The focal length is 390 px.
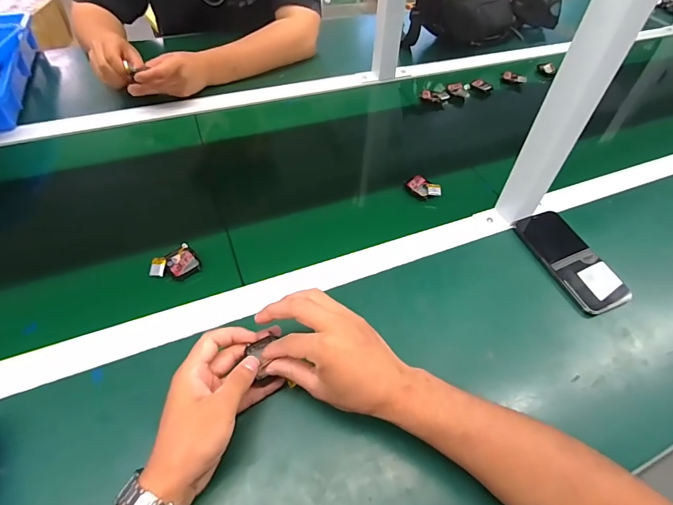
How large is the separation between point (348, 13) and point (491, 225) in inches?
97.83

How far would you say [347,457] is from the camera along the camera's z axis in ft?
1.239

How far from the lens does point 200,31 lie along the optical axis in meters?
0.865

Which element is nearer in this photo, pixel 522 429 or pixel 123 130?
pixel 522 429

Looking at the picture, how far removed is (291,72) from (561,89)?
1.848 ft

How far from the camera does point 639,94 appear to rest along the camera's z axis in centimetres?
114.1

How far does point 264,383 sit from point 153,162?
75.5 cm

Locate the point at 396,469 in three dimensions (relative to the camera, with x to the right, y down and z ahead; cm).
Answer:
(5.7, 20.0, 37.0)

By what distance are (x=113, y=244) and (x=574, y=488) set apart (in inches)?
42.51

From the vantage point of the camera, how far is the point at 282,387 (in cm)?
41.1

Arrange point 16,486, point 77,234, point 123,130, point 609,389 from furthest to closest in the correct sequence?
1. point 77,234
2. point 123,130
3. point 609,389
4. point 16,486

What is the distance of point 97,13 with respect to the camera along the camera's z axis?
79.6cm

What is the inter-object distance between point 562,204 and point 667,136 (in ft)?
1.993

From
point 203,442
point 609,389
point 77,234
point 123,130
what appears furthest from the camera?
point 77,234

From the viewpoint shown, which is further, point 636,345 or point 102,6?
point 102,6

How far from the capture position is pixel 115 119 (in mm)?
675

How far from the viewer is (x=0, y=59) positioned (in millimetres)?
643

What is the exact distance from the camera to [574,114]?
40.6 cm

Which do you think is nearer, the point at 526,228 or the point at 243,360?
the point at 243,360

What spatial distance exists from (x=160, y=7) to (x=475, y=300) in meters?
0.875

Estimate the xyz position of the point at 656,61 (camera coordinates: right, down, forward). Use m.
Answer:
(0.947, -0.564, 1.065)

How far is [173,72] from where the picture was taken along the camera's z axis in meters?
0.646

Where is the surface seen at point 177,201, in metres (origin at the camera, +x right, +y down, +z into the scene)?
(-0.415, -0.137, 1.047)
